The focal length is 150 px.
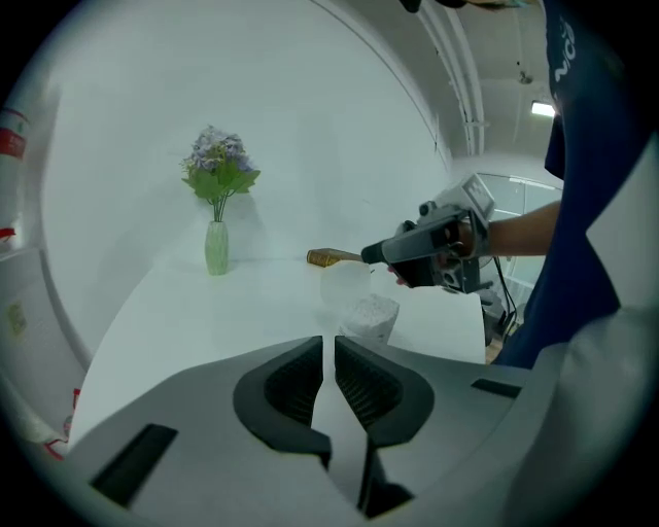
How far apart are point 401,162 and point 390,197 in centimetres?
32.1

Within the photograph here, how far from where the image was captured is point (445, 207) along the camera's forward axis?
0.589ft

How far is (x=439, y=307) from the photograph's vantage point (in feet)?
1.128

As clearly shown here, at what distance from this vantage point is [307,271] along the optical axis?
490 millimetres

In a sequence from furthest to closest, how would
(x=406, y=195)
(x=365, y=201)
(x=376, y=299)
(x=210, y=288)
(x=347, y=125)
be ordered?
1. (x=406, y=195)
2. (x=365, y=201)
3. (x=347, y=125)
4. (x=210, y=288)
5. (x=376, y=299)

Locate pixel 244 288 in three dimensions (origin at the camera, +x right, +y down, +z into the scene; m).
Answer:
(-0.183, 0.055, 0.305)

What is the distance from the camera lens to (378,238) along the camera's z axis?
100.3cm

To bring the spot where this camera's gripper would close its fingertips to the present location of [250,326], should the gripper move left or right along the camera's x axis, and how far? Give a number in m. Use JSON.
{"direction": "left", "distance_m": 0.121}

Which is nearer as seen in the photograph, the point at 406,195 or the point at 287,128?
the point at 287,128

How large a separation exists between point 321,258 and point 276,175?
333 mm

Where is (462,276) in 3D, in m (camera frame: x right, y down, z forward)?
(0.169, 0.017, 0.163)

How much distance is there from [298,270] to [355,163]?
612mm

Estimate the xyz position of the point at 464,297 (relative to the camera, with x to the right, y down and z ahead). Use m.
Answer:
(0.463, 0.122, 0.432)

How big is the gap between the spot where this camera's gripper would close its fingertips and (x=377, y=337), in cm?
3.7

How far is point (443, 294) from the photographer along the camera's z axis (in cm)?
43.9

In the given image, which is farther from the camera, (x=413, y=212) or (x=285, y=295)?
(x=413, y=212)

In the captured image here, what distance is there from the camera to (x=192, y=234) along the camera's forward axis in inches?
13.80

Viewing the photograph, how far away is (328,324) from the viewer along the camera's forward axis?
0.238 meters

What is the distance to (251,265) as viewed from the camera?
17.94 inches

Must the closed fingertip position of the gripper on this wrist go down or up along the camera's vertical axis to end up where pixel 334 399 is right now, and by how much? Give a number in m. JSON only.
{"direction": "down", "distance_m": 0.074}

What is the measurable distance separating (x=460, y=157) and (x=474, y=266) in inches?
145.78

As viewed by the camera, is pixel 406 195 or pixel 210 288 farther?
pixel 406 195

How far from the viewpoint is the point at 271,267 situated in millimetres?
470

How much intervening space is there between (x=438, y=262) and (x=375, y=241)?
820 mm

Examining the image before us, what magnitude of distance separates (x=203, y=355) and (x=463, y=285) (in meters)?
0.324

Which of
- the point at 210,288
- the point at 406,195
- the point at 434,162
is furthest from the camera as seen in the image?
the point at 434,162

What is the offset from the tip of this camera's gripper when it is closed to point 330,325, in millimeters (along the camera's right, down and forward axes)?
(-9, 47, 126)
